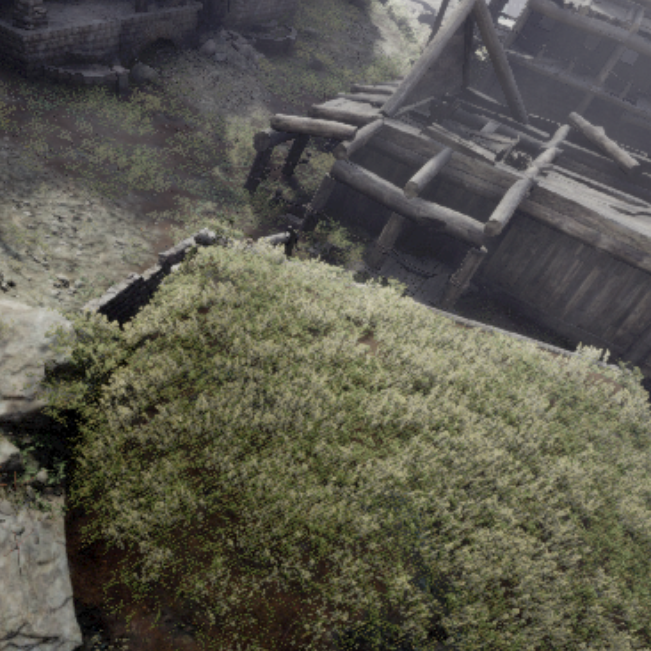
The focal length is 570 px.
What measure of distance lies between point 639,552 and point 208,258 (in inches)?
294

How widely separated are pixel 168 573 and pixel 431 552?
292 cm

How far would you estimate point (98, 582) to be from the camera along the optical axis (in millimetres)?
5504

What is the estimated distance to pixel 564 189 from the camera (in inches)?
681

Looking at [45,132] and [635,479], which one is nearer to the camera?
[635,479]

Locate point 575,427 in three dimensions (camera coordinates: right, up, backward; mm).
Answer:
(3476, -1503, -8528)

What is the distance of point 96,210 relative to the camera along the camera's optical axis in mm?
14288

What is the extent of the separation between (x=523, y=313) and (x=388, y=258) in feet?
14.0

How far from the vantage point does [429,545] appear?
20.8 feet

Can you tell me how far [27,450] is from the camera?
6.61 metres

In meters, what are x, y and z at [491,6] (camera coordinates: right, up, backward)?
(9.09, 17.92, -35.71)

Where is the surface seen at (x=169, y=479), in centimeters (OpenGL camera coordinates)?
(-179, -177, -618)

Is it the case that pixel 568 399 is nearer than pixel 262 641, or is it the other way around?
pixel 262 641

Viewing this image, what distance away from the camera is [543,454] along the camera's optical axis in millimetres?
8018

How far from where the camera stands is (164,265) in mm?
12717

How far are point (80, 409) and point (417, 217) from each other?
10908 millimetres

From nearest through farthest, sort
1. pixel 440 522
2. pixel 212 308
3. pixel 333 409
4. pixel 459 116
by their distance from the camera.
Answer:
1. pixel 440 522
2. pixel 333 409
3. pixel 212 308
4. pixel 459 116

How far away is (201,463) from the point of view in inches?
251

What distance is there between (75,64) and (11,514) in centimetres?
1696

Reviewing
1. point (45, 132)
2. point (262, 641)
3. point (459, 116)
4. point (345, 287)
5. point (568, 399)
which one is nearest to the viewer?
point (262, 641)

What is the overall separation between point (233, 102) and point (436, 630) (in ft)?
66.1

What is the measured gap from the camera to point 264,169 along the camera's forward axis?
17.6 m

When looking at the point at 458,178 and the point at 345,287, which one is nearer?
the point at 345,287
